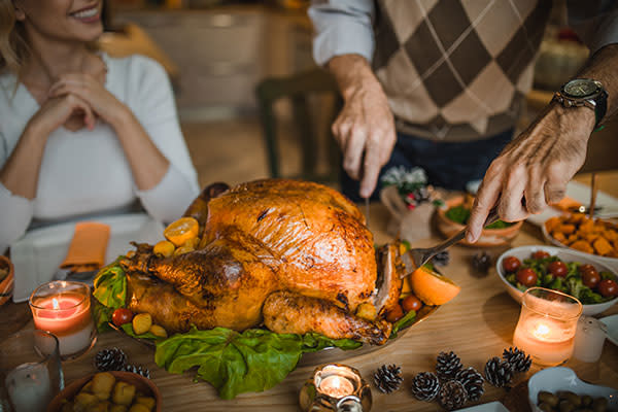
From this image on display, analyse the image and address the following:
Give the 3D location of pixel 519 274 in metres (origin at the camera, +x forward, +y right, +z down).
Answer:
(1.03, 0.49, 0.16)

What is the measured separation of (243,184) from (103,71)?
898mm

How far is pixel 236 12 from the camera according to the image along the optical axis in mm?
5906

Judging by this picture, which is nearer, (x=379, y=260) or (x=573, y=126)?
(x=573, y=126)

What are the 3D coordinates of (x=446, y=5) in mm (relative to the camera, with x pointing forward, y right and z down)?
(1404, 437, -636)

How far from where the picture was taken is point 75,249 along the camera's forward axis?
3.78 ft

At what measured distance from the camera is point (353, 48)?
145 centimetres

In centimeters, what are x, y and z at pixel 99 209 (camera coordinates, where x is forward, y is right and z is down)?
(159, -75, 1)

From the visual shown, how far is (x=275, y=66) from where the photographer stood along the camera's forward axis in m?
5.98

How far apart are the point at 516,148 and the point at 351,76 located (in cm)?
60

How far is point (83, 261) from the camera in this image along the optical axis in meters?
1.11

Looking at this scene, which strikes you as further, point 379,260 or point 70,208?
point 70,208

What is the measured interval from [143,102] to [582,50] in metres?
2.49

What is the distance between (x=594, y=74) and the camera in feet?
3.12

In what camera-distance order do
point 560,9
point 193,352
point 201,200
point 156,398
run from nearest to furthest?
point 156,398 < point 193,352 < point 201,200 < point 560,9

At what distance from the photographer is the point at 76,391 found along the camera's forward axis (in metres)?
0.67

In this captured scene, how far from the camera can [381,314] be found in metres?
0.94

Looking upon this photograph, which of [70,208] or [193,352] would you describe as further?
[70,208]

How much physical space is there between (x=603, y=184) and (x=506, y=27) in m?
0.80

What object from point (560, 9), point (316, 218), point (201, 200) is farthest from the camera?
point (560, 9)

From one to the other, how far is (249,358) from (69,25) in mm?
1172

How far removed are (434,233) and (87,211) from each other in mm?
1194

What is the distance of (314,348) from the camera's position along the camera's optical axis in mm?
821
